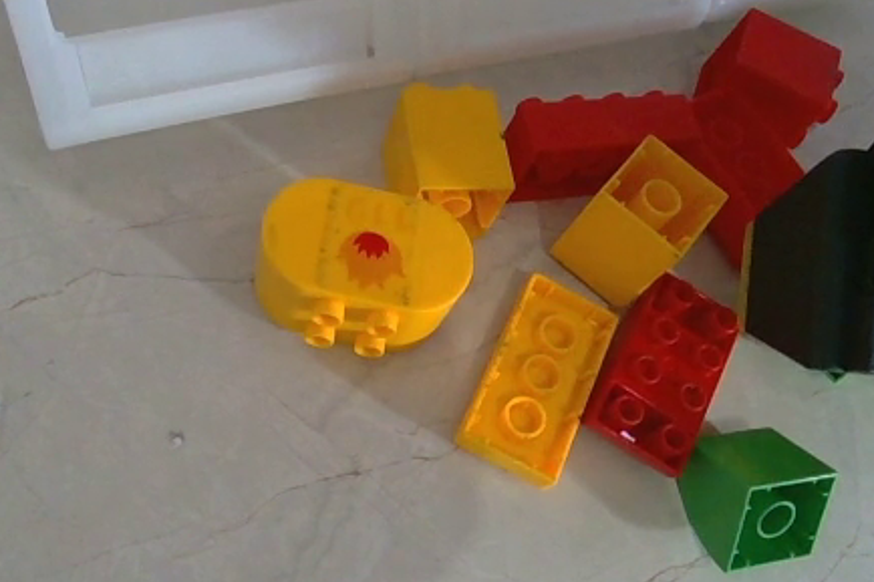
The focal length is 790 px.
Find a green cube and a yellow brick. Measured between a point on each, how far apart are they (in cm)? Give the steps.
Green cube: at (754, 492), depth ≈ 23.1 cm
Yellow brick: at (520, 421), depth ≈ 24.2 cm
Gap across the image ≈ 7.0 cm
Depth gap = 24.2 - 23.1 = 1.1 cm
Total distance = sqrt(gap across the image^2 + depth gap^2) = sqrt(7.0^2 + 1.1^2) = 7.1 cm
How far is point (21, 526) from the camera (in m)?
0.217
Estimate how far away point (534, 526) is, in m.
0.242
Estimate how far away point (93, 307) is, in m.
0.243
